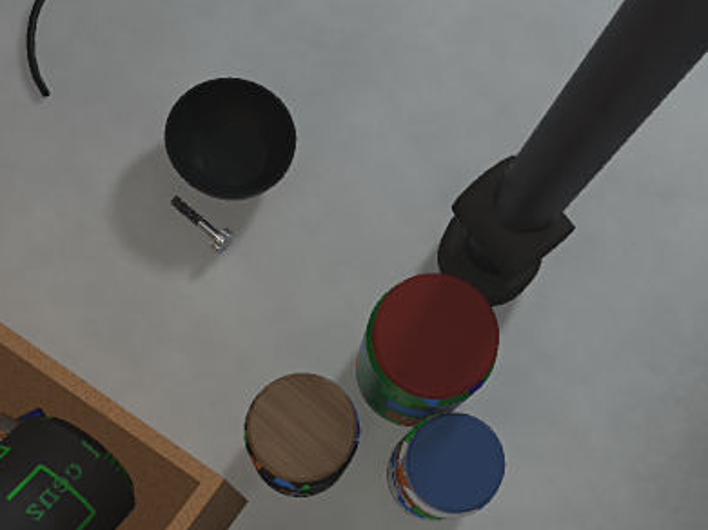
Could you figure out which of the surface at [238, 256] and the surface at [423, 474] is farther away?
surface at [238, 256]

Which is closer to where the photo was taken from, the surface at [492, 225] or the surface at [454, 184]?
surface at [492, 225]

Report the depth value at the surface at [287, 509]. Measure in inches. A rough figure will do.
24

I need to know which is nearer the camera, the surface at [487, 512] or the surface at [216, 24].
surface at [487, 512]

